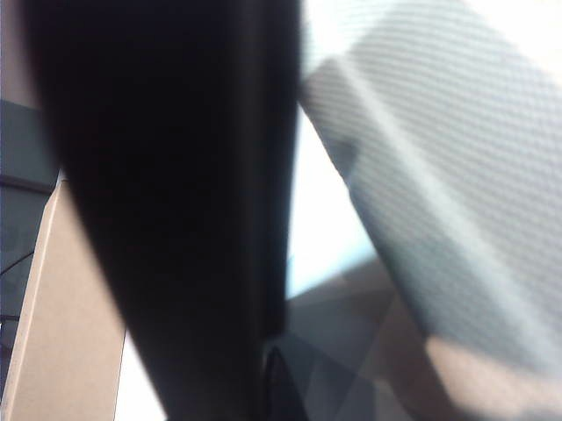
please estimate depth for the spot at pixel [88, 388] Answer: 296 millimetres.
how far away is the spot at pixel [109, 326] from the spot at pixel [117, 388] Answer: 47 millimetres.
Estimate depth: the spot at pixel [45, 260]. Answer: 304 millimetres.
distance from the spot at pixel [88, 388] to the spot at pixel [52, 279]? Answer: 85 millimetres.
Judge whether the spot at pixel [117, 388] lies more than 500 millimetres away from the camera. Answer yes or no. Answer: No.
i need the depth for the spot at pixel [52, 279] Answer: 304 millimetres.
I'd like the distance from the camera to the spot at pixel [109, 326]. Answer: 316 millimetres.
